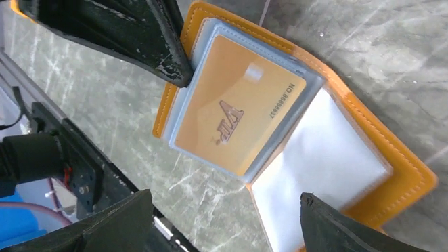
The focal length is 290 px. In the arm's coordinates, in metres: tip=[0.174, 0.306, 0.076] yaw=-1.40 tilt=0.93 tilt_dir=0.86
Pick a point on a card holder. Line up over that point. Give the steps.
Card holder: at (410, 182)
Spot straight below the gripper: (272, 180)
Offset right in the image ≈ 0.075 m
Offset up in the image ≈ 0.013 m
Image right, in the arm's axes = (cos(yaw), sin(yaw)) = (cos(-1.40), sin(-1.40)) = (0.170, -0.985)
Image up, in the arm's axes = (-sin(yaw), cos(yaw)) = (0.985, 0.170)
Move = offset right × image right + offset up × image up = 0.075 × (0.170, -0.985) + 0.013 × (0.985, 0.170) = (0.026, -0.072) m
Goal = tip + move = (0.174, 0.306) + (0.026, -0.072) = (0.200, 0.234) m
Length of the move = √(0.026² + (-0.072)²) = 0.077 m
Lined up already (within 0.02 m)? 0.077 ≥ 0.02, so no
